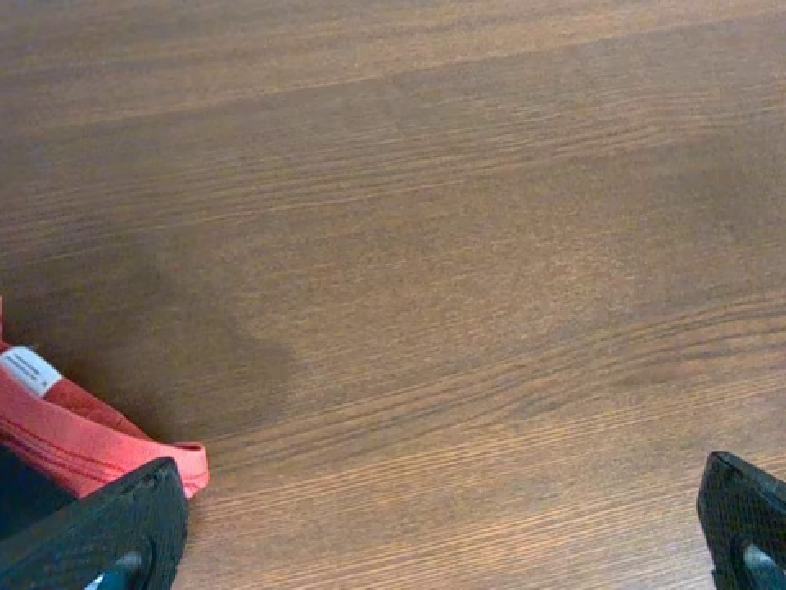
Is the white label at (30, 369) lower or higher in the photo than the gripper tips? higher
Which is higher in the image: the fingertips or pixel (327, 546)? the fingertips
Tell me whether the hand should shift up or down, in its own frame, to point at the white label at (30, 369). down
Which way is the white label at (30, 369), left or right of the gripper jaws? left
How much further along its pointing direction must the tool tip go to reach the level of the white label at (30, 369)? 0.143 m
